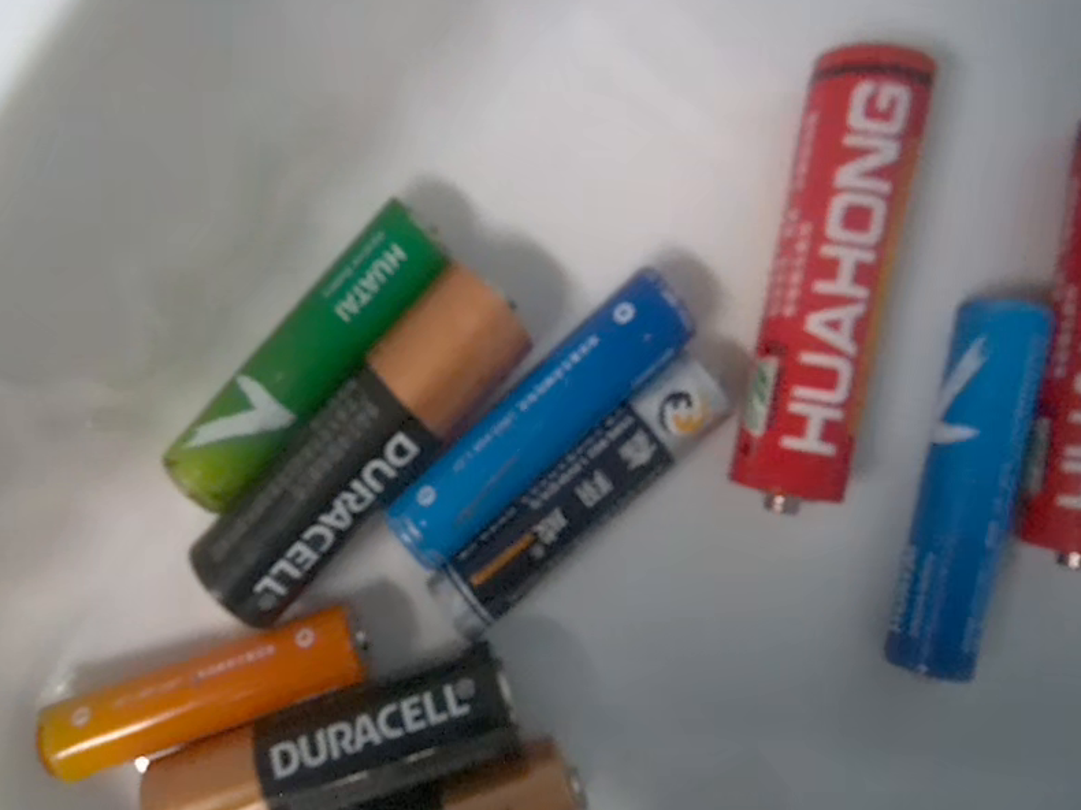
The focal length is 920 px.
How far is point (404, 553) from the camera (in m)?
0.125
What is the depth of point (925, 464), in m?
0.117
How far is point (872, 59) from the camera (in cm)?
10.9
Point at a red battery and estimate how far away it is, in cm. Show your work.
Position in the image: (868, 84)
Endpoints: (773, 265), (886, 289)
Size in pixels = √((886 − 773)² + (289 − 265)²) = 116 px
Real size ≈ 1.3 cm
Distance = focal length × real size ÷ size in pixels = 920 × 1.3 ÷ 116 = 10.3 cm
